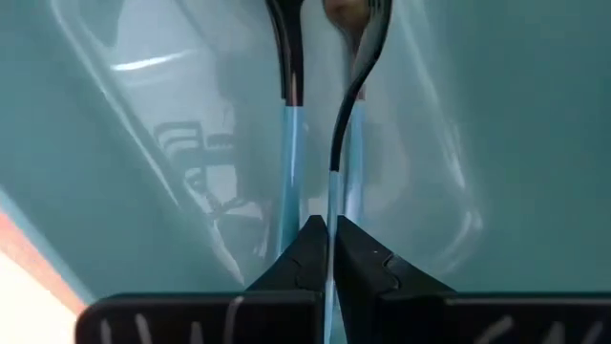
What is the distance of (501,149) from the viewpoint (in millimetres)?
116

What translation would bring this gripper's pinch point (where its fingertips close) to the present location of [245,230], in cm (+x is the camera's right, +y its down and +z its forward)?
(-3.4, 0.5, 1.9)

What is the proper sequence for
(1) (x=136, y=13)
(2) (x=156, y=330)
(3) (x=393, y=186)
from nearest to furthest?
(2) (x=156, y=330), (1) (x=136, y=13), (3) (x=393, y=186)

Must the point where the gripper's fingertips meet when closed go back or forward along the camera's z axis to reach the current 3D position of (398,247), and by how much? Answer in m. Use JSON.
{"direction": "forward", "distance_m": 0.027}

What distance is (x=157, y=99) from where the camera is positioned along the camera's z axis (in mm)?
112

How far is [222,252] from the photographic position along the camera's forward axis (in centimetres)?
13.0

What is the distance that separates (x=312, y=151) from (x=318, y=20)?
0.05 m

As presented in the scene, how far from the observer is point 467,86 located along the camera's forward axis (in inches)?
4.56

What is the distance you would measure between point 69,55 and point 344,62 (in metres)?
0.10

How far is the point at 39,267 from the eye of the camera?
4.96 inches

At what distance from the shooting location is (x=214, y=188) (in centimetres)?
12.3

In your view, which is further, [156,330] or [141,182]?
[141,182]

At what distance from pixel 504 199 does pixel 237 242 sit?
11.0 cm

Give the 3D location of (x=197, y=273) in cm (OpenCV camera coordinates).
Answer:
(-4.3, 4.0, 12.4)

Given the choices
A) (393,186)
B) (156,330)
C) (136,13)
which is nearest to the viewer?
(156,330)

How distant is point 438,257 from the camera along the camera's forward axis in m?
0.14

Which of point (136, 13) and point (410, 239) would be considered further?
point (410, 239)

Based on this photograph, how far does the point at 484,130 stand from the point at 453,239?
0.164 feet

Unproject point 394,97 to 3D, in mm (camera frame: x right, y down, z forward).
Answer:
(36, -30, 122)

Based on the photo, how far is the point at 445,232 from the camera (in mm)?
137

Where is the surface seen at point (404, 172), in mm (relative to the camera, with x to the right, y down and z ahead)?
(42, -1, 129)

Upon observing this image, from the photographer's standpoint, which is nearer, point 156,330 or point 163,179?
point 156,330

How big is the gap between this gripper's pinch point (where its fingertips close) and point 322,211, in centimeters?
2.1

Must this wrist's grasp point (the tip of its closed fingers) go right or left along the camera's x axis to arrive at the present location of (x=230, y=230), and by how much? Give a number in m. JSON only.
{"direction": "left", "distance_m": 0.041}

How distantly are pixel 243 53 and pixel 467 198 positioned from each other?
0.11 m

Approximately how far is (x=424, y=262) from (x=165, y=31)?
140 mm

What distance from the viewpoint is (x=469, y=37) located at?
0.352 ft
